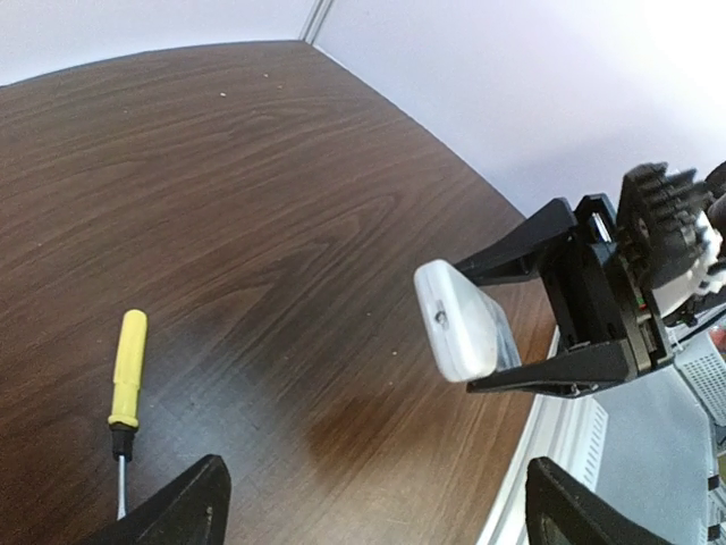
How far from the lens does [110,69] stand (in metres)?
0.376

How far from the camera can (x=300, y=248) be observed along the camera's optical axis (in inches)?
13.83

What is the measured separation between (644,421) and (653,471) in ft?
0.273

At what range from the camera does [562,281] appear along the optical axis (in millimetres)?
209

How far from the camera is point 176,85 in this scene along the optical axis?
415 mm

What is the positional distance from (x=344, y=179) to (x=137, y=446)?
1.175ft

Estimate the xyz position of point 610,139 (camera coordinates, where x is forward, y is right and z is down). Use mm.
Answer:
(531, 404, -246)

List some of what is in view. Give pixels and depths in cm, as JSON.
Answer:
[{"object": "counter", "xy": [228, 170], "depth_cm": 36.7}]

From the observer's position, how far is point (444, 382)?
0.337 m

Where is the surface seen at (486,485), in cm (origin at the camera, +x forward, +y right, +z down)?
(28.9, 9.8, 17.4)

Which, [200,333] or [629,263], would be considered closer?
[629,263]

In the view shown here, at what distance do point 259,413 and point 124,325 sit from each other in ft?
0.364

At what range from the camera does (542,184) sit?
2.075 ft

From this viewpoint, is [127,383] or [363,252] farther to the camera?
[363,252]

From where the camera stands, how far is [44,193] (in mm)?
246

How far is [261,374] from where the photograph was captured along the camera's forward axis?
263 millimetres

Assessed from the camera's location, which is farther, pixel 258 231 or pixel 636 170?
pixel 258 231

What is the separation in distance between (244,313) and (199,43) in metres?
0.535
